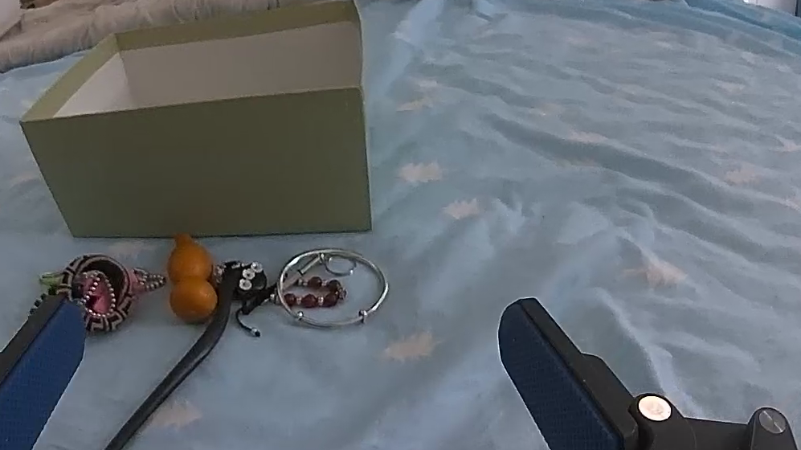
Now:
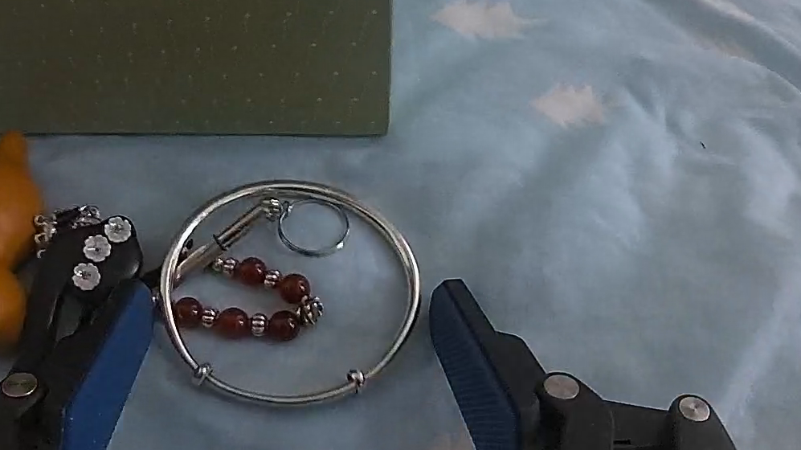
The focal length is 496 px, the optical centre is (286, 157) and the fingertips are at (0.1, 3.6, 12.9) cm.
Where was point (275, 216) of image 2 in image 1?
[323, 262]
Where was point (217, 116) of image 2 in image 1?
[293, 222]
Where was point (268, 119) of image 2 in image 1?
[313, 226]
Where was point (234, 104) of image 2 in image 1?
[295, 220]
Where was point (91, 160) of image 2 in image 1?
[227, 245]
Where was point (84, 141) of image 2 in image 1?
[222, 237]
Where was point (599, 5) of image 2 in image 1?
[491, 154]
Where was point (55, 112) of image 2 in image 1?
[199, 226]
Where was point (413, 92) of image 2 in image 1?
[384, 210]
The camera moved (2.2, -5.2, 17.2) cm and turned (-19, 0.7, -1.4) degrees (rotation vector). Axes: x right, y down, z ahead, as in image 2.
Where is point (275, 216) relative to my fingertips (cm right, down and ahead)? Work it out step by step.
Same point in image 1: (323, 262)
Lens distortion: small
Corrected for the turn = (323, 262) rotated by (19, -0.7, 1.4) degrees = (316, 96)
Disparity in y = 96 − 216 = -120 px
Pixels from centre = 96 − 157 = -61 px
Depth = (focal length × move down − pixels from centre × move ahead) ÷ disparity = (496 × (-5.2) − (-61) × 17.2) ÷ (-120) = (-2579.2 − (-1049.2)) ÷ (-120) = -1530 ÷ (-120) = 12.8 cm
Right of the camera = (x − centre x) × depth ÷ focal length = (275 − 286) × 12.8 ÷ 496 = -0.3 cm
Down from the camera = (y − centre y) × depth ÷ focal length = (216 − 157) × 12.8 ÷ 496 = 1.5 cm
From the fingertips = (right, down, depth) − fingertips = (-0.3, 1.5, 12.8) − (0.1, 3.6, 12.9) = (-0.4, -2.1, -0.1) cm
Would closing now pinch that exact spot? no
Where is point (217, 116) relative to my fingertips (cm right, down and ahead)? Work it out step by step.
Same point in image 1: (293, 222)
Lens distortion: small
Corrected for the turn = (293, 222) rotated by (19, -0.7, 1.4) degrees = (287, 56)
Disparity in x = 287 − 217 = 70 px
Pixels from centre = 287 − 286 = 1 px
Depth = (focal length × move right − pixels from centre × move ahead) ÷ disparity = (496 × 2.2 − 1 × 17.2) ÷ 70 = (1091.2 − 17.2) ÷ 70 = 1074 ÷ 70 = 15.3 cm
Right of the camera = (x − centre x) × depth ÷ focal length = (217 − 286) × 15.3 ÷ 496 = -2.1 cm
Down from the camera = (y − centre y) × depth ÷ focal length = (116 − 157) × 15.3 ÷ 496 = -1.3 cm
From the fingertips = (right, down, depth) − fingertips = (-2.1, -1.3, 15.3) − (0.1, 3.6, 12.9) = (-2.2, -4.9, 2.4) cm
Would closing now pinch that exact spot? no
